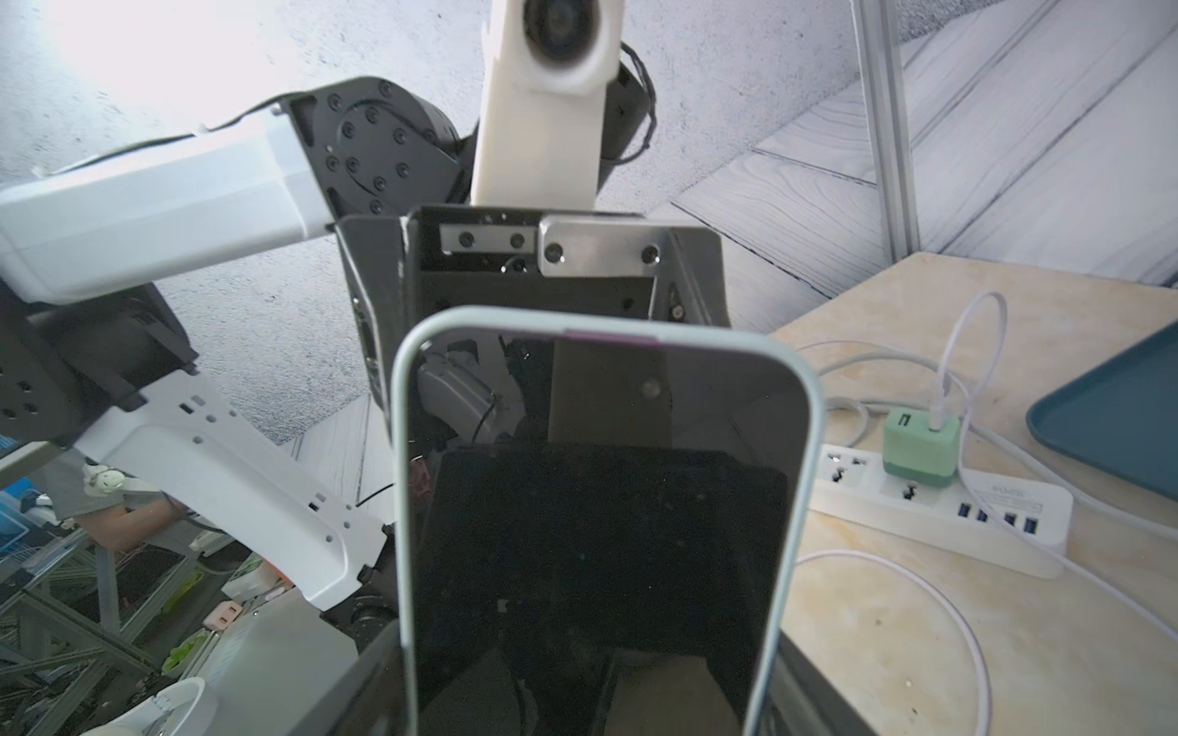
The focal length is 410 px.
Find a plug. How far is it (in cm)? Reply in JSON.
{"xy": [918, 448], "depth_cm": 28.9}
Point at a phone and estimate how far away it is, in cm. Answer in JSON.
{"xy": [542, 400], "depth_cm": 6.5}
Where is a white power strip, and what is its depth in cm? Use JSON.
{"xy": [939, 517], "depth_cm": 28.3}
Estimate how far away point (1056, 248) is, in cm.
45.5
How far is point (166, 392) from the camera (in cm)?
26.0
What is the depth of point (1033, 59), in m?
0.43
